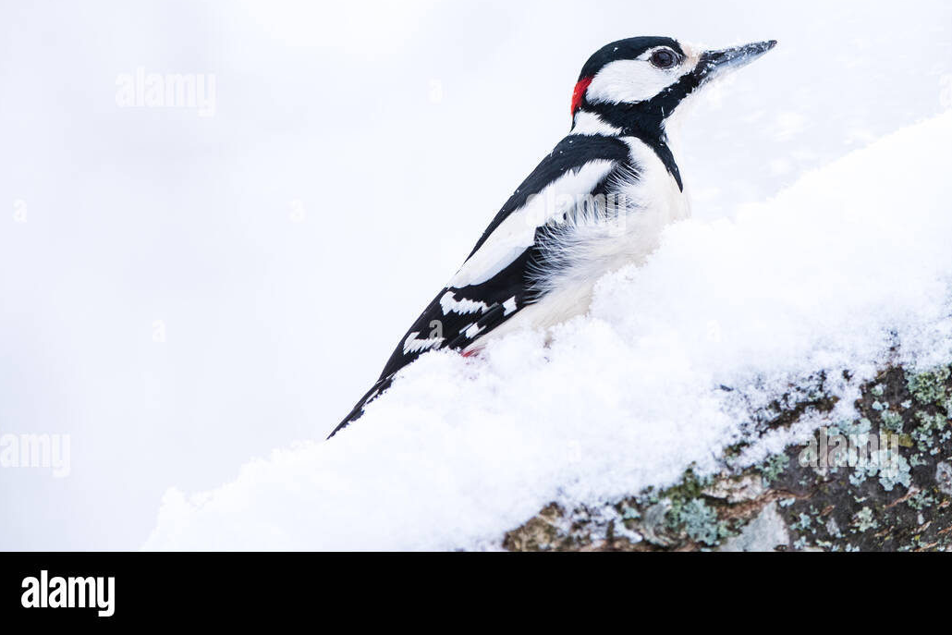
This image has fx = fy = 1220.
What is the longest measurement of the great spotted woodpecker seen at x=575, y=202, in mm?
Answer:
215
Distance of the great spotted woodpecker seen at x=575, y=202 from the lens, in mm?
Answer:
440
